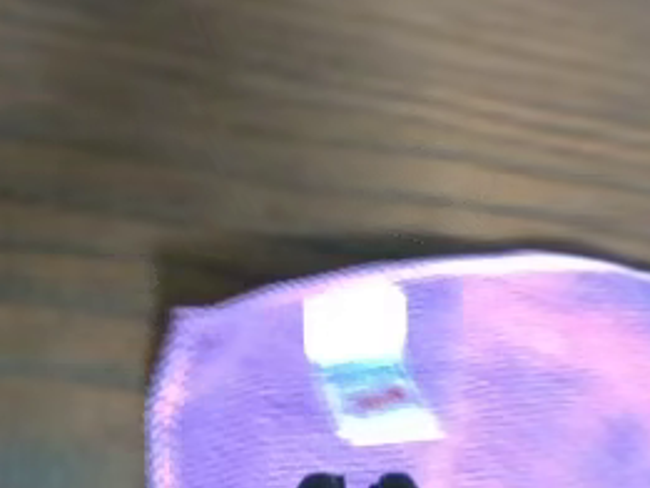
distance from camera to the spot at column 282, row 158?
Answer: Approximately 190 millimeters
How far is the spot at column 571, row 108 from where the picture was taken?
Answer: Approximately 233 millimeters
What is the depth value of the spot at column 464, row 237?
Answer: Approximately 212 millimeters
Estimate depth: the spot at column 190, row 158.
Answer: Approximately 180 millimeters
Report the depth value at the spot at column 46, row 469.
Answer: Approximately 162 millimeters
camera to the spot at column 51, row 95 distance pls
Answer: Approximately 167 millimeters
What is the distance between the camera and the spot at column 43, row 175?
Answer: Approximately 166 millimeters
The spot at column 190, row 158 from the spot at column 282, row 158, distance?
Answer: Approximately 22 millimeters
